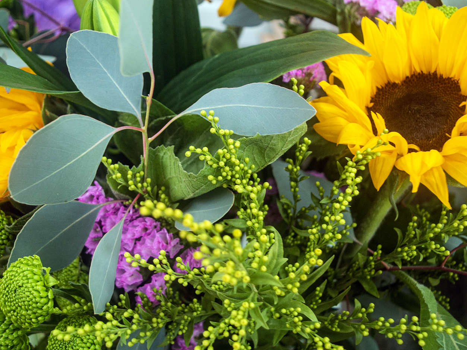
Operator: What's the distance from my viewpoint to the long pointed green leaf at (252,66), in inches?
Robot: 12.8 in
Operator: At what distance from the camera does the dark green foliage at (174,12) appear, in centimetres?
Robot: 36.5 cm
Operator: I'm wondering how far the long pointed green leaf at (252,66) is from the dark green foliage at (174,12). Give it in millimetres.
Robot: 71 mm
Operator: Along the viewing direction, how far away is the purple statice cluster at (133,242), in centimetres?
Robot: 31.3 cm
